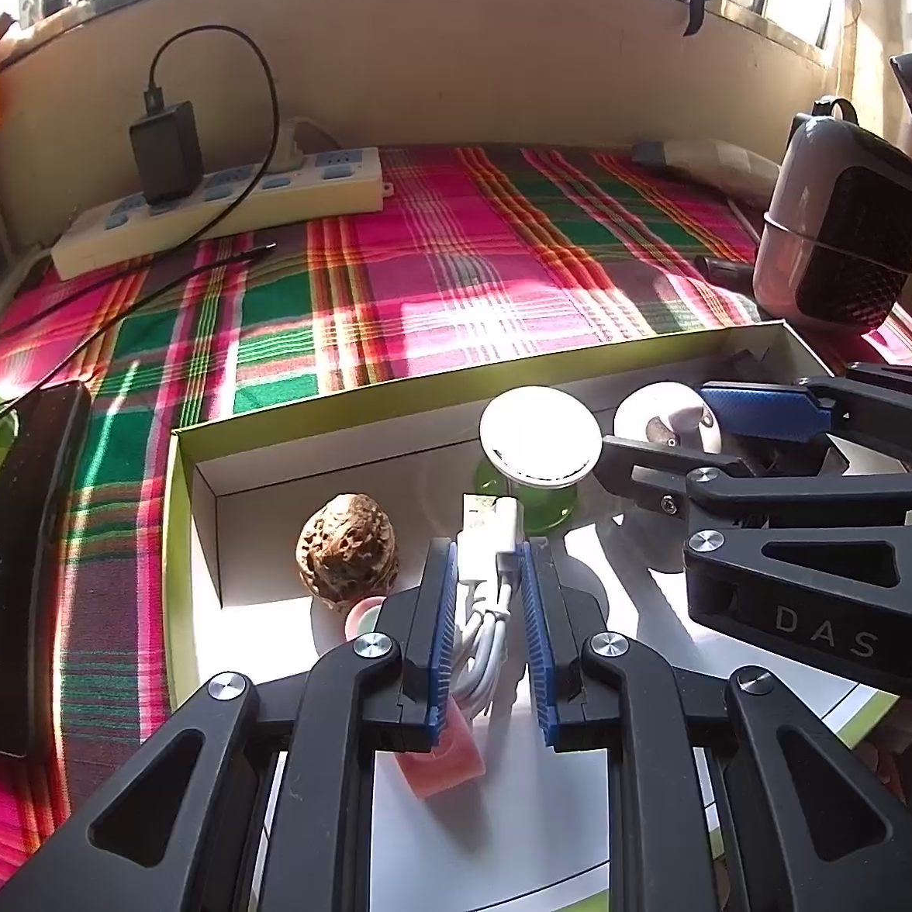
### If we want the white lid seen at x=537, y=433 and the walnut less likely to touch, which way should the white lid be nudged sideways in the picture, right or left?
right

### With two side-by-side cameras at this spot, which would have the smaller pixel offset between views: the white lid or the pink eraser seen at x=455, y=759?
the white lid

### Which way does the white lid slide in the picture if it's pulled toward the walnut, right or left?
left

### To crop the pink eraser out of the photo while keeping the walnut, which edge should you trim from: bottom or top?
bottom

